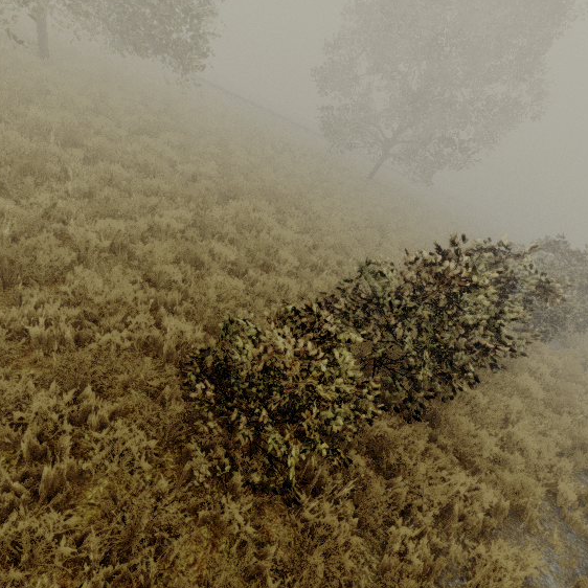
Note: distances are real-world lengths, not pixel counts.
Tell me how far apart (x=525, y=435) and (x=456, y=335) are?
3.28 m

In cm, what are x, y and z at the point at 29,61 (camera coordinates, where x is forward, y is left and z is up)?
(1352, 1046, 919)

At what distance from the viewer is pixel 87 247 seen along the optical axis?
5.87 meters

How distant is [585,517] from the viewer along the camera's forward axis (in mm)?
5710

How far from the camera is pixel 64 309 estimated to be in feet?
14.3

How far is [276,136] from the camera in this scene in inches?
947

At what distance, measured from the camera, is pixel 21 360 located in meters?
3.93

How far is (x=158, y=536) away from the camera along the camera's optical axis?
2.85 meters

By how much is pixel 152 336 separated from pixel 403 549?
415 cm

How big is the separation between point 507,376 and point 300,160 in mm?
17638

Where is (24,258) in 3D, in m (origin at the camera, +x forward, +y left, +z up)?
(4.48, 3.61, 0.47)

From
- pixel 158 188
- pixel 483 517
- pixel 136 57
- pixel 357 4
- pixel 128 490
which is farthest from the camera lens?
pixel 136 57

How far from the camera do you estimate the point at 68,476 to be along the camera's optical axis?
122 inches

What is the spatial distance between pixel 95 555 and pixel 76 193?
6924mm

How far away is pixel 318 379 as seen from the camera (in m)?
3.38

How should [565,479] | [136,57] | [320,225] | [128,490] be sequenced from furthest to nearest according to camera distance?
1. [136,57]
2. [320,225]
3. [565,479]
4. [128,490]

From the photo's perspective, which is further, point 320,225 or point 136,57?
point 136,57

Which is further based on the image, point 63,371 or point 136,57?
point 136,57

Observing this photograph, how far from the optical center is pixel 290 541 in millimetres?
3560

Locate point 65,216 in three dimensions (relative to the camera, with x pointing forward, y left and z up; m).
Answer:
(6.00, 4.09, 1.39)

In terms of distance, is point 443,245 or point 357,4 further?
point 357,4

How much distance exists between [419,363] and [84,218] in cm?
635

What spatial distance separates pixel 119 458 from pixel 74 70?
741 inches
